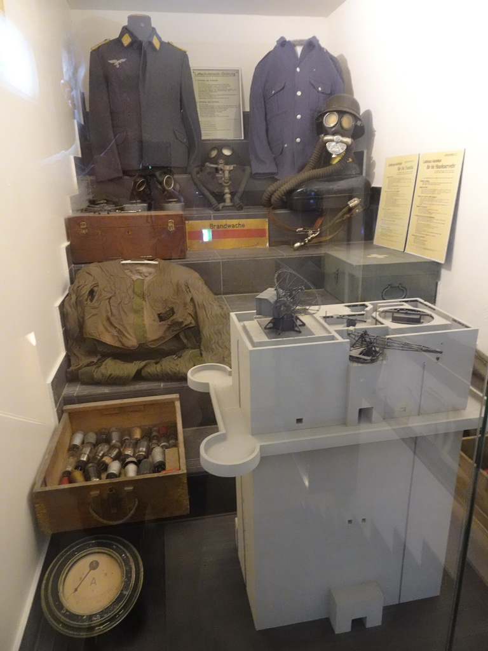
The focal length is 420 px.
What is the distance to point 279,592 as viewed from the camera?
0.97 m

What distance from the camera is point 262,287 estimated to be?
149 centimetres

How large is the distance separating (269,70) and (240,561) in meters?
1.41

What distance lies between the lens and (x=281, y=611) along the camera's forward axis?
0.98 m

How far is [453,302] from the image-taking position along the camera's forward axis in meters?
1.19

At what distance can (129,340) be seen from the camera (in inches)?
60.0

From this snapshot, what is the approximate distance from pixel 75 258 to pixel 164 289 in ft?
1.22

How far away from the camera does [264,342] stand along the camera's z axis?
2.62ft

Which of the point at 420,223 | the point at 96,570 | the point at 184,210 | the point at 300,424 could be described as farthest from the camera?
the point at 184,210

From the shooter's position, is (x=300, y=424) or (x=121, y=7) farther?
(x=121, y=7)

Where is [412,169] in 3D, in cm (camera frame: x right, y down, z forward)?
(53, -49, 131)

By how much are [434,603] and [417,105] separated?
1.34 metres

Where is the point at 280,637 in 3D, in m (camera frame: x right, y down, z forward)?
(0.08, 0.72, 0.96)

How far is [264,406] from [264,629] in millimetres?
571

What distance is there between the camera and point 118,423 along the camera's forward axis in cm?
145

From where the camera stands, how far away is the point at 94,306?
4.94ft

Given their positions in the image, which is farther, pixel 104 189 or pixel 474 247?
pixel 104 189

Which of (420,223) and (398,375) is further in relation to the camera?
(420,223)

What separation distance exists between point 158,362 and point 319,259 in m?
0.70

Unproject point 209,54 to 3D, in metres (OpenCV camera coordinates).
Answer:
(-0.10, -0.78, 1.21)

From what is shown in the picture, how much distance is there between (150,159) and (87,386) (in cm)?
82

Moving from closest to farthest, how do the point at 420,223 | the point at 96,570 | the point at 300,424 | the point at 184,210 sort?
the point at 300,424, the point at 96,570, the point at 420,223, the point at 184,210

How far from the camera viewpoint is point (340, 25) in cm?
119
